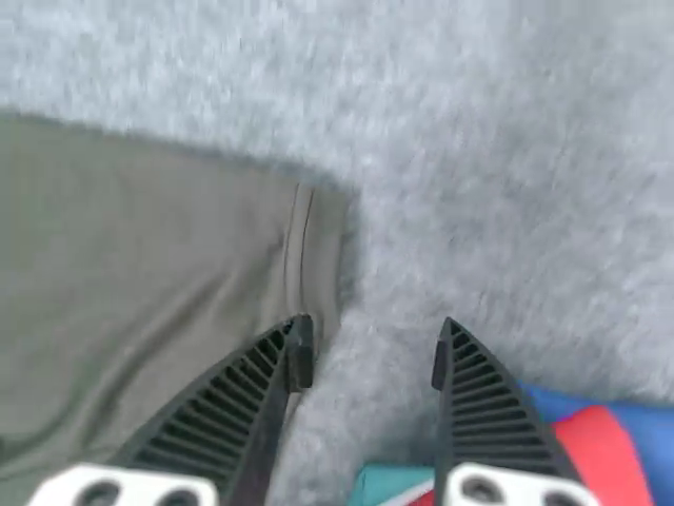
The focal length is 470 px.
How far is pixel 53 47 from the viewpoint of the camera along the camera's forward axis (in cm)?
21.4

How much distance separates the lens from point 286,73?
0.23m

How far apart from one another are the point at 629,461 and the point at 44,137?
284 mm

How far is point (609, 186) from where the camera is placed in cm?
24.9

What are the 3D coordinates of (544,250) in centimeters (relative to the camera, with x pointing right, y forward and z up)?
(10.3, 24.7, 0.2)

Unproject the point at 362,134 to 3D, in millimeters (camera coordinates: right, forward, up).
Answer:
(8, 233, 58)

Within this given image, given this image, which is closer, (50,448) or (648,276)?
(50,448)

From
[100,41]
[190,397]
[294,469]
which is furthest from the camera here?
[294,469]

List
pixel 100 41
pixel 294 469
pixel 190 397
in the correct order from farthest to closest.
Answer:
1. pixel 294 469
2. pixel 100 41
3. pixel 190 397

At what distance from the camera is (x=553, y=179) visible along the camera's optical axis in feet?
0.80

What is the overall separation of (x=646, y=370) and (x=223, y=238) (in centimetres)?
23.6

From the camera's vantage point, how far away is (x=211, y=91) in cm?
22.3

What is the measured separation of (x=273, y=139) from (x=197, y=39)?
5.6cm

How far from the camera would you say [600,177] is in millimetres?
248

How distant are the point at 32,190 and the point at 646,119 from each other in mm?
305

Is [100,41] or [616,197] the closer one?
[100,41]

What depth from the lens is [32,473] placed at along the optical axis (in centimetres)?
22.8

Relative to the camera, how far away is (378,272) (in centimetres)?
23.9

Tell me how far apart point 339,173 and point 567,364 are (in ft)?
0.52

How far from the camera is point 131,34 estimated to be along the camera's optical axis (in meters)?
0.22

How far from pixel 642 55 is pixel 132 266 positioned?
0.28m

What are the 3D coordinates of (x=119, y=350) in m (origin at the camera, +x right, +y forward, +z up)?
(-0.109, 0.228, -0.046)

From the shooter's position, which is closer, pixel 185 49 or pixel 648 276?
pixel 185 49
